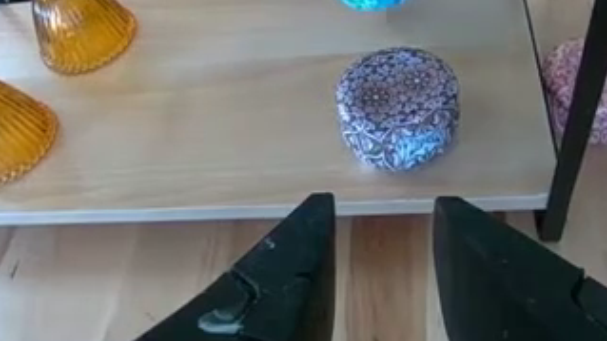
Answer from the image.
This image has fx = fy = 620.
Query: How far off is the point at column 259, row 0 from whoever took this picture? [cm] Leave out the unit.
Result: 43.2
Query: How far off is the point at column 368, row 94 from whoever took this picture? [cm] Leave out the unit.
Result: 31.0
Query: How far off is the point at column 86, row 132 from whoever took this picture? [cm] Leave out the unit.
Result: 38.9
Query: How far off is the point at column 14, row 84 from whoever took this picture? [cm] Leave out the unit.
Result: 42.7
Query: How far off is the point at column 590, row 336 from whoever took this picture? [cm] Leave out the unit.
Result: 6.1
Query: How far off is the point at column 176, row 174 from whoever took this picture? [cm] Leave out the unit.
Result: 35.5
